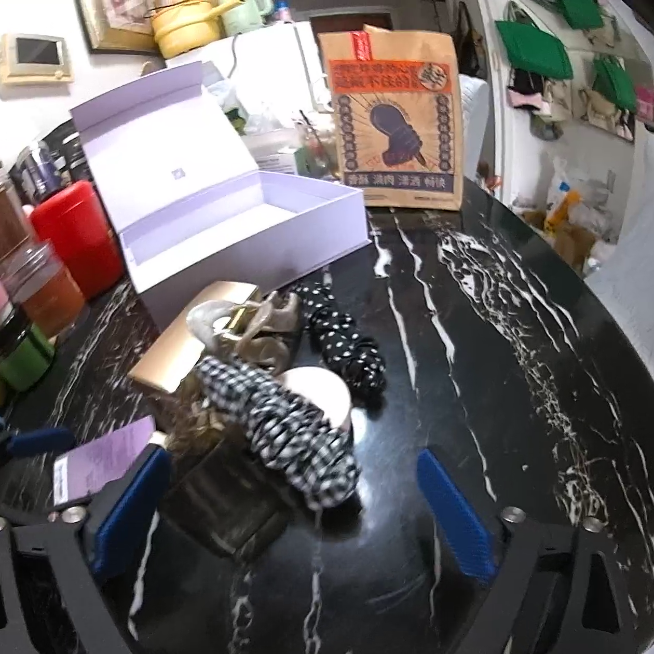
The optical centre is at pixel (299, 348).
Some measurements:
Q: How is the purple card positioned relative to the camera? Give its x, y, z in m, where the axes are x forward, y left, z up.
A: (0.168, 0.121, -0.067)
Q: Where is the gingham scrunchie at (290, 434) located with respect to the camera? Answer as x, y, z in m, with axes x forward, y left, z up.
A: (0.120, 0.002, -0.031)
